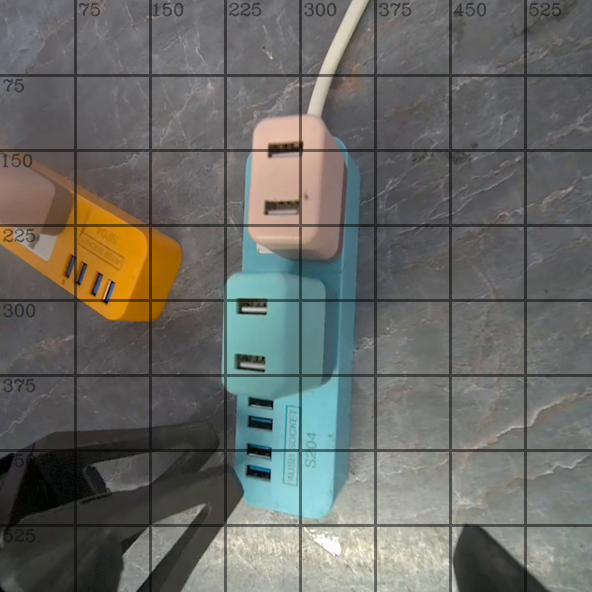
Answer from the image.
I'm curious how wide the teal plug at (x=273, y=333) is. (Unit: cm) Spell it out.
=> four centimetres
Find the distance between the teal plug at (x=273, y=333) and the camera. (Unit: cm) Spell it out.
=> thirteen centimetres
